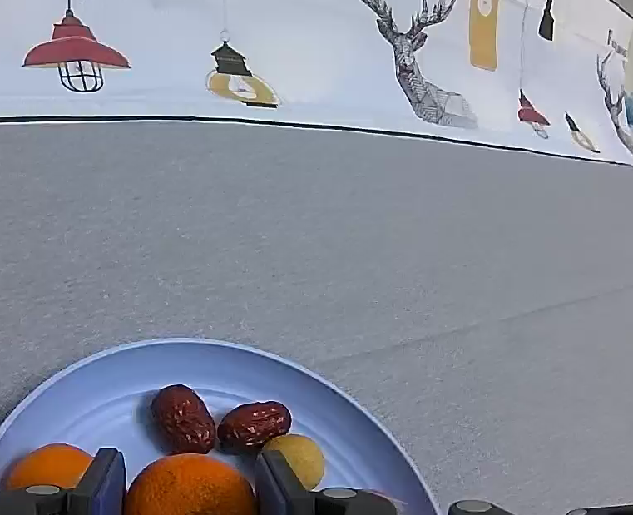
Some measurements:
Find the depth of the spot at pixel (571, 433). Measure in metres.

0.391 metres

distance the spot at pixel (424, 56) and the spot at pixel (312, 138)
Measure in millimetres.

258 millimetres

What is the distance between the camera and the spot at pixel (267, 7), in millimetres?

532 millimetres

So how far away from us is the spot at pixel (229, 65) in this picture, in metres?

0.504 metres

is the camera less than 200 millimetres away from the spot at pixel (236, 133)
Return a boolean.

False

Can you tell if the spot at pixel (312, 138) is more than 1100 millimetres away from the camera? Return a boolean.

False

